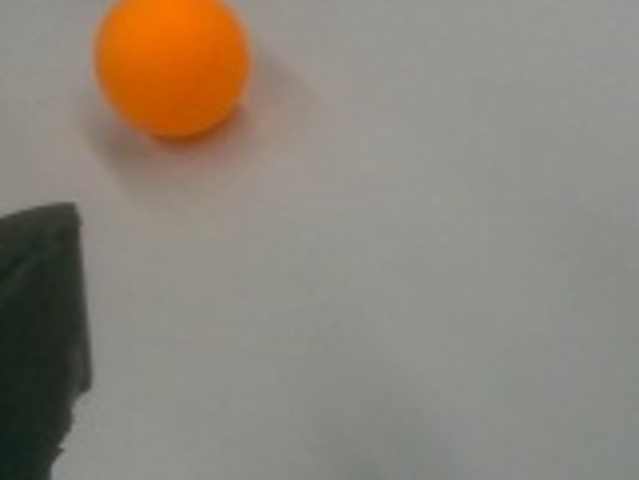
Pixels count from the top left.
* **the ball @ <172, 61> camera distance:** 21cm
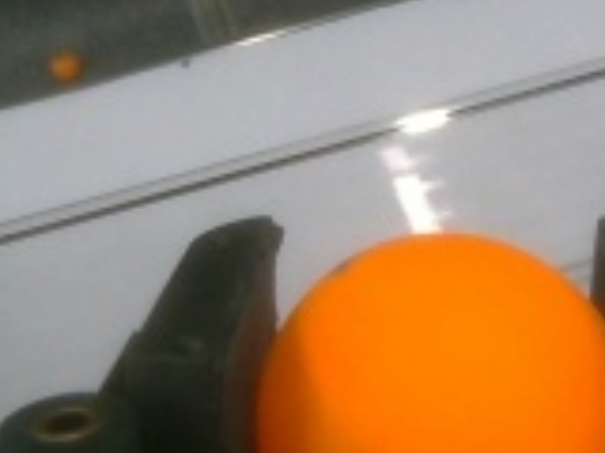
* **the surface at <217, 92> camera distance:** 27cm
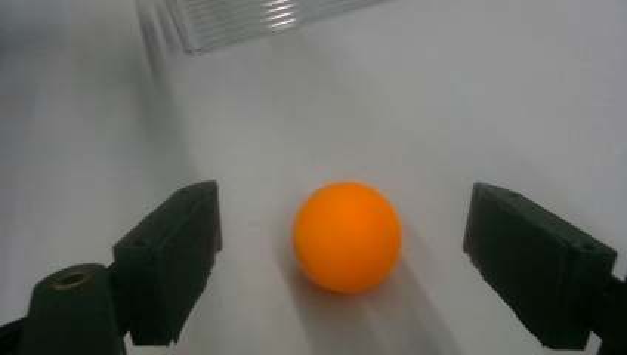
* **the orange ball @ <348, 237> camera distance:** 11cm
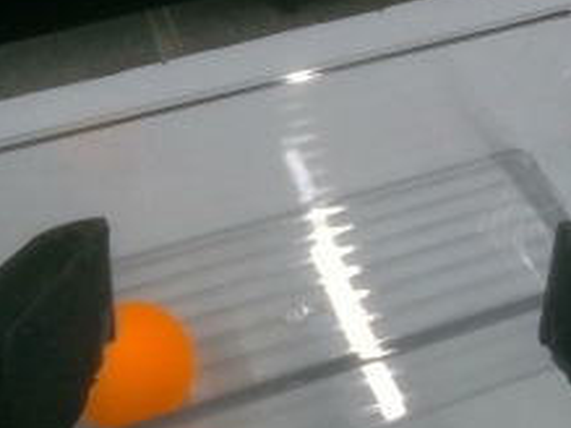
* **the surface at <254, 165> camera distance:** 22cm
